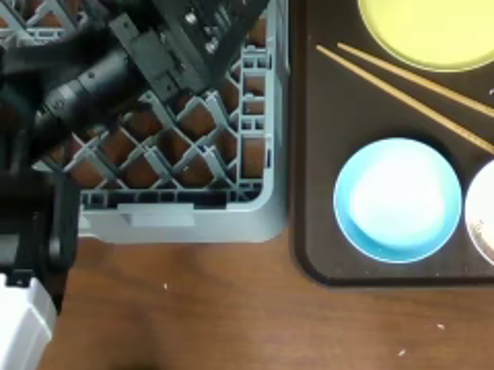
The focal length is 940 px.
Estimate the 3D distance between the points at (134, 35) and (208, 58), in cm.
4.4
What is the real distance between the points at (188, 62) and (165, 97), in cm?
3.2
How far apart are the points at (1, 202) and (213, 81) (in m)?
0.142
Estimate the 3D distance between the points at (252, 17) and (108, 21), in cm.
8.3
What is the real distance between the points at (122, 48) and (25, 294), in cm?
14.6
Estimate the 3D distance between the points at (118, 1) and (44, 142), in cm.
9.8
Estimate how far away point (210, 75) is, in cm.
54.4
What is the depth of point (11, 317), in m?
0.501
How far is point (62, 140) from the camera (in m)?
0.575
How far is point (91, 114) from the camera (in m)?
0.571
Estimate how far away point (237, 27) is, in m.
0.555
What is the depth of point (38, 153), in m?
0.569
